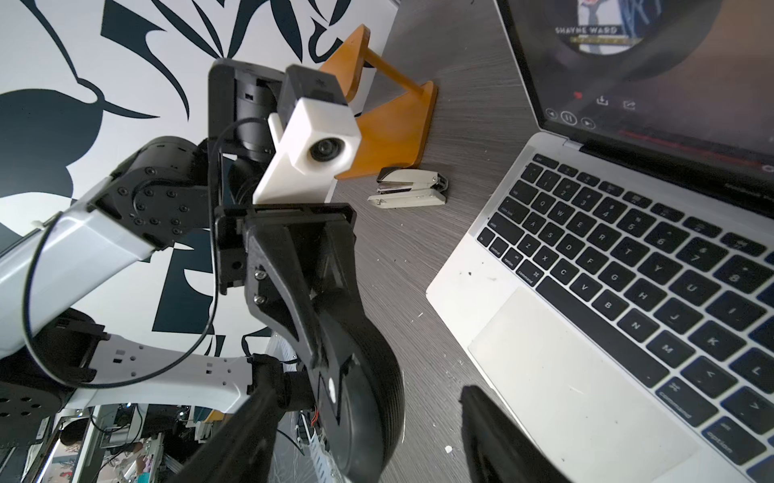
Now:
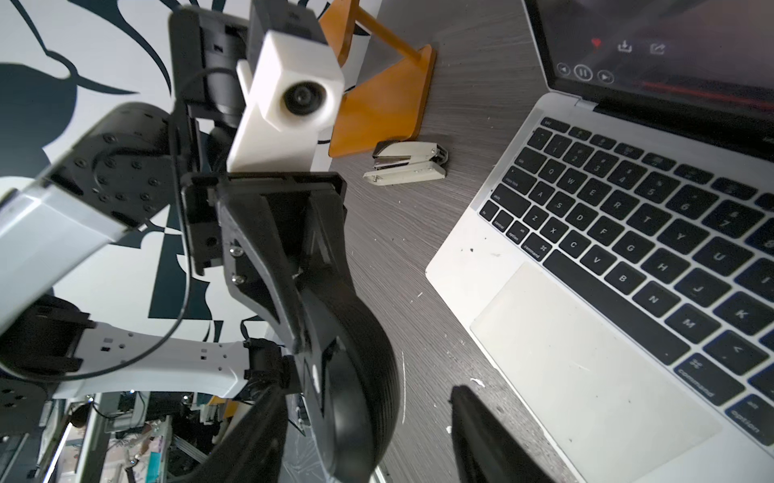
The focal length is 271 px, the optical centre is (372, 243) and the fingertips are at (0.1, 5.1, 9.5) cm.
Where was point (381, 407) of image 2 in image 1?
[392, 417]
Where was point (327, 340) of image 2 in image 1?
[344, 357]
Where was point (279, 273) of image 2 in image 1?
[299, 296]
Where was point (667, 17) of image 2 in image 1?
[634, 81]
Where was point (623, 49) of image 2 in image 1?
[601, 102]
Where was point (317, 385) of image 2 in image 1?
[333, 396]
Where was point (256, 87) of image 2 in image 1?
[287, 139]
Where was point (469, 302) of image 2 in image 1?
[468, 324]
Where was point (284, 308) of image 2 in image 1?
[303, 327]
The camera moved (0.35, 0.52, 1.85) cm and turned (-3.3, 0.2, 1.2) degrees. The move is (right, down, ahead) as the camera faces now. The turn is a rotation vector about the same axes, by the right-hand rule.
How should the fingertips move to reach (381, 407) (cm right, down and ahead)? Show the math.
Match in image 1: (392, 417)
Lens distortion: small, but non-square pixels can throw off triangulation
Depth by eye ≈ 9.2 cm
Right of the camera ≈ 0.3 cm
Down from the camera ≈ 5.2 cm
From the fingertips = (right, down, depth) - fingertips = (0.3, 5.2, 9.2) - (0.1, 5.1, 9.5) = (0.2, 0.1, -0.3) cm
Between the fingers? yes
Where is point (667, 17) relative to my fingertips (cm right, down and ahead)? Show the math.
Match in image 1: (634, 81)
Lens distortion: small, but non-square pixels can throw off triangulation
Depth by eye ≈ 14.2 cm
Right of the camera ≈ 15.5 cm
Down from the camera ≈ -11.1 cm
From the fingertips = (right, down, depth) - fingertips = (15.5, -11.1, 14.2) - (0.1, 5.1, 9.5) = (15.4, -16.2, 4.7) cm
Between the fingers? no
